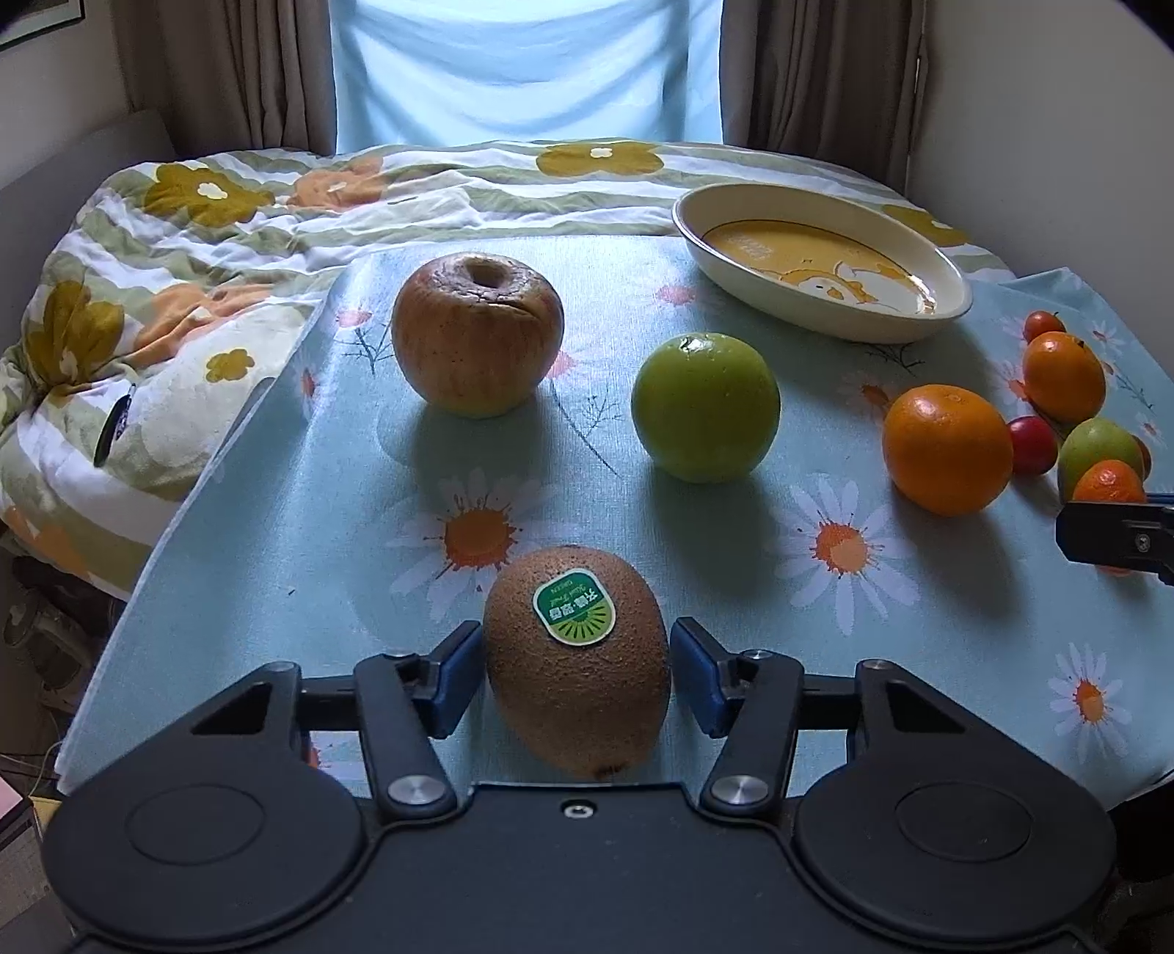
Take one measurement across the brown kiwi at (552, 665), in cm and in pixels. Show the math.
True size ~ 4.5 cm
Opposite edges: (487, 673), (667, 652)
Size in pixels = sqrt((667 - 487)**2 + (673 - 652)**2) = 181 px
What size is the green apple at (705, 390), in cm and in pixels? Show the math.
True size ~ 5.4 cm
Opposite edges: (705, 332), (705, 483)
Size in pixels = 483 - 332 = 151 px
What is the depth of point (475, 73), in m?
1.160
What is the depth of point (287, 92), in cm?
102.1
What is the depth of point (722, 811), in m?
0.059
